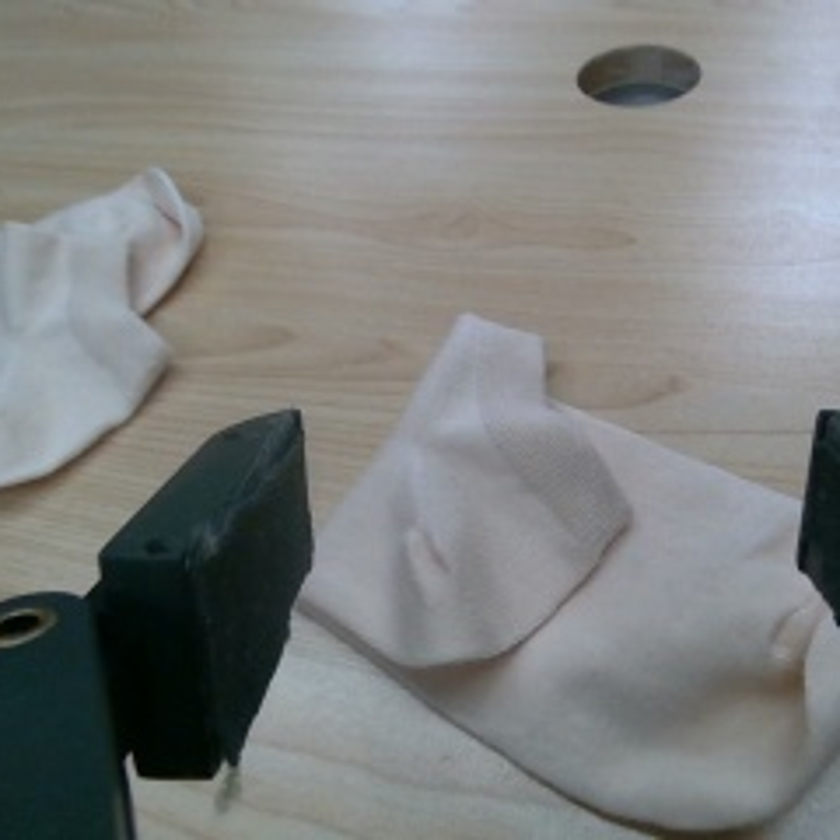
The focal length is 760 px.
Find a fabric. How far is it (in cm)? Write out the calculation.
Position in the image: (554, 572)
Edges: (381, 452), (838, 751)
Apparent size = √((838 − 381)² + (751 − 452)²) = 546 px
Physical size ≈ 12.3 cm
Distance = focal length × physical size / apparent size = 760 × 12.3 / 546 = 17.1 cm
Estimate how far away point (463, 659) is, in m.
0.164
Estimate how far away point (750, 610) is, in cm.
16.2
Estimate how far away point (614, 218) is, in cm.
25.1
